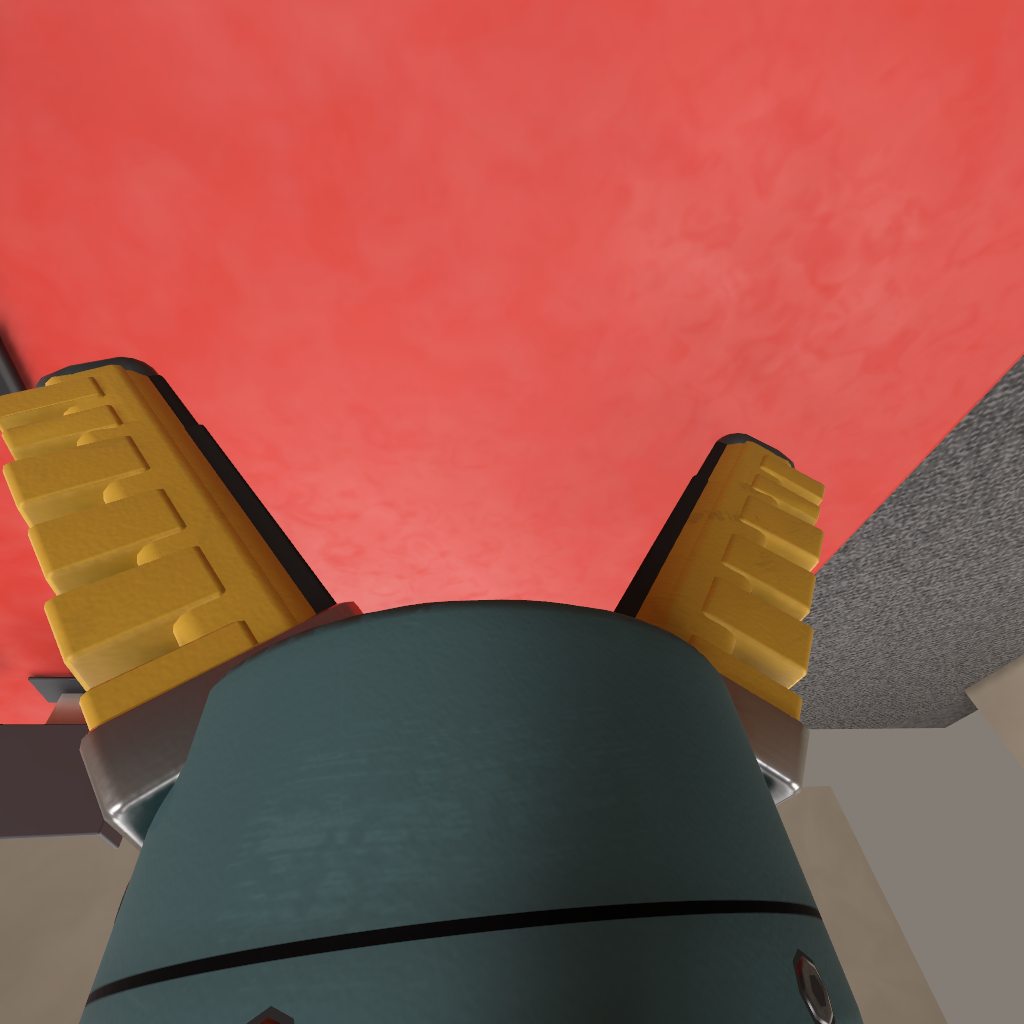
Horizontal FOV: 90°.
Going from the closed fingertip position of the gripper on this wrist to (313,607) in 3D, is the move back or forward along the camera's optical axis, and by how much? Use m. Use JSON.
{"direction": "back", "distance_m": 0.051}

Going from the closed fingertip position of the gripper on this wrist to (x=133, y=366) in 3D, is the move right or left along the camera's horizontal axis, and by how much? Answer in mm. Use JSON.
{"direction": "left", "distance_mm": 55}

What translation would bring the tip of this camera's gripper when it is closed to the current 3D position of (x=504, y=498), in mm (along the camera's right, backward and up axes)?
(5, -352, 0)

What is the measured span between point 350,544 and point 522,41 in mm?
390

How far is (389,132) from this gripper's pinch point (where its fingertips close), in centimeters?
25.2

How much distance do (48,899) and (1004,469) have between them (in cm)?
461.5

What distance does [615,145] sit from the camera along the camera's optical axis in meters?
0.29

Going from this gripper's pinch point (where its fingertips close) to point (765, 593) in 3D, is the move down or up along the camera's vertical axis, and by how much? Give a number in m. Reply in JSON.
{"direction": "down", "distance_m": 0.026}

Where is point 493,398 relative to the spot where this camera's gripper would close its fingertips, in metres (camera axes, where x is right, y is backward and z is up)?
(-0.003, -0.277, 0.074)

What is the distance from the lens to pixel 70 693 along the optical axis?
61.6 centimetres

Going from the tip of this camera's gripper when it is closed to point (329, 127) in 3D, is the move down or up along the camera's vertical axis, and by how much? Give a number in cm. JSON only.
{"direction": "up", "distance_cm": 18.9}

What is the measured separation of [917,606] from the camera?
7.140 ft

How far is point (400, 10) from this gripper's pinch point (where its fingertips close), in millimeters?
259

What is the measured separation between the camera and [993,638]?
2.45 metres

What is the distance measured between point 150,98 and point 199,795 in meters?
0.35

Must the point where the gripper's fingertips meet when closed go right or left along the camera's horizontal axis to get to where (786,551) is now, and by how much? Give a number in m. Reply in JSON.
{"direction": "right", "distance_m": 0.060}

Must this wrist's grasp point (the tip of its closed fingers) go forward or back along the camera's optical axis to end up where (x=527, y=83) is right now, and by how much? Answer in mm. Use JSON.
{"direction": "forward", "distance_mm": 148}

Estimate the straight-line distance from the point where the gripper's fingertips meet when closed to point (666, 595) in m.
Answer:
0.06

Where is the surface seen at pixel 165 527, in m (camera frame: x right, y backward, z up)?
(-0.045, -0.066, -0.002)

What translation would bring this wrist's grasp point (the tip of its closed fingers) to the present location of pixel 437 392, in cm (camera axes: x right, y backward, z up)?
(-4.4, -26.9, 7.7)
